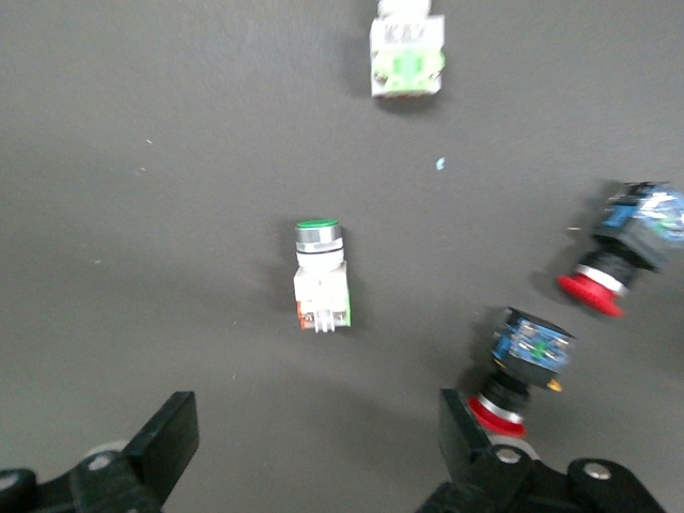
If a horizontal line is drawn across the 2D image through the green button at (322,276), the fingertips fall below it.
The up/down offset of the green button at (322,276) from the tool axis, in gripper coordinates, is 4.7 centimeters up.
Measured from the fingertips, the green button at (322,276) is 9.1 centimeters away.
